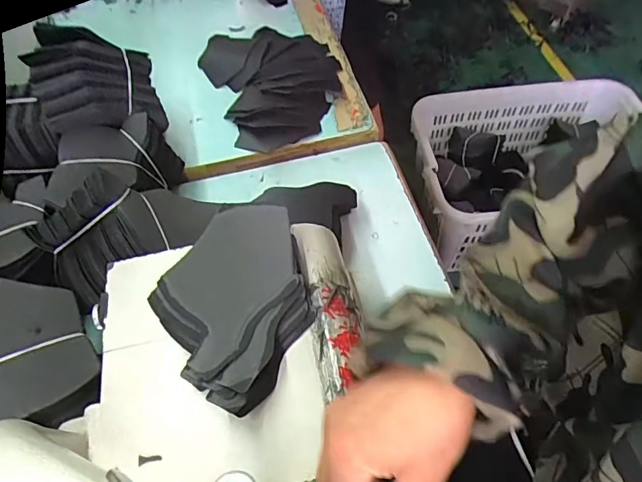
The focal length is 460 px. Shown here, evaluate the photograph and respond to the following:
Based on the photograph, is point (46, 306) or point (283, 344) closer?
point (283, 344)

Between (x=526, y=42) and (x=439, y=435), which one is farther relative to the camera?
(x=526, y=42)

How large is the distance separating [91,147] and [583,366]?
57.5 centimetres

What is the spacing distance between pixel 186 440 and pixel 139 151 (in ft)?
1.187

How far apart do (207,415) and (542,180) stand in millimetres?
301

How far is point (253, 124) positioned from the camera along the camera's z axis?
0.685 m

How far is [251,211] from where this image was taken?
0.409 m

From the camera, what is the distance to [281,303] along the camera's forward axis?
1.251 ft

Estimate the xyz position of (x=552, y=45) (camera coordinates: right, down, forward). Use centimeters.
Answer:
(121.8, -102.8, 240.1)

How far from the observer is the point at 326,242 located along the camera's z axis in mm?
446

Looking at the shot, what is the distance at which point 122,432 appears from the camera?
346 millimetres

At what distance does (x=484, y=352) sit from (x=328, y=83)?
1.907 feet

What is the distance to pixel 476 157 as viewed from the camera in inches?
58.65

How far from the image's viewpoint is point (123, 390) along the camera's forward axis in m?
0.365

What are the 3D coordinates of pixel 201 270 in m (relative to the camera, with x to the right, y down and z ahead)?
(-0.103, 0.025, 0.391)

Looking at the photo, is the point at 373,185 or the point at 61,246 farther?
the point at 373,185

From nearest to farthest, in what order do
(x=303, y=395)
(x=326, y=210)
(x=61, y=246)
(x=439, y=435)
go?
(x=439, y=435) < (x=303, y=395) < (x=61, y=246) < (x=326, y=210)

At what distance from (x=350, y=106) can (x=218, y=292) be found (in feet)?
1.485

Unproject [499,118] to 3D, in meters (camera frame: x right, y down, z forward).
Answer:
(0.599, -0.411, 1.530)

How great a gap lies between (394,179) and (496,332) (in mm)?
420

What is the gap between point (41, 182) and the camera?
21.41 inches

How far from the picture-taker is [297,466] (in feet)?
1.069

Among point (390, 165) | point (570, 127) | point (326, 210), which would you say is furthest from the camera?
point (570, 127)
